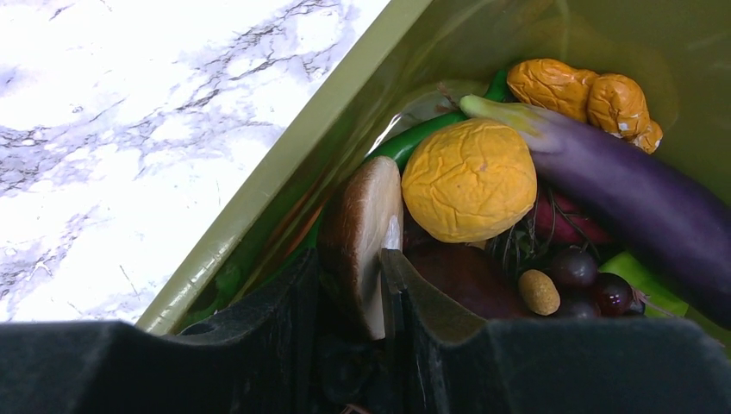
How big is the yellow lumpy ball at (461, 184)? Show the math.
True span ≈ 5.8 cm
Edge pixels: (405, 203), (531, 161)
Span in pixels = √((531 - 405)² + (203 - 161)²) = 133 px
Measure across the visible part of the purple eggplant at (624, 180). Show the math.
True span ≈ 3.8 cm
Edge pixels: (593, 217), (647, 154)
Span in pixels = √((647 - 593)² + (217 - 154)²) = 83 px
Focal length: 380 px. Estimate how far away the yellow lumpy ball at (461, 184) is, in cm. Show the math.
Distance = focal length × true span / span in pixels = 380 × 5.8 / 133 = 16.6 cm
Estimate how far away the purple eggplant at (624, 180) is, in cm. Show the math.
Distance = focal length × true span / span in pixels = 380 × 3.8 / 83 = 17.4 cm
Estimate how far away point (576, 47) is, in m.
0.177
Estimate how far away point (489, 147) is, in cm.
15.8
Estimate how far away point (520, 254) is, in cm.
20.4
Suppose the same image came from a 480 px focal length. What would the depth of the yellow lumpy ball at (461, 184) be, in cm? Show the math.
Distance = focal length × true span / span in pixels = 480 × 5.8 / 133 = 20.9 cm
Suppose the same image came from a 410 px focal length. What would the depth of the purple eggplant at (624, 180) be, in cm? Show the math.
Distance = focal length × true span / span in pixels = 410 × 3.8 / 83 = 18.8 cm
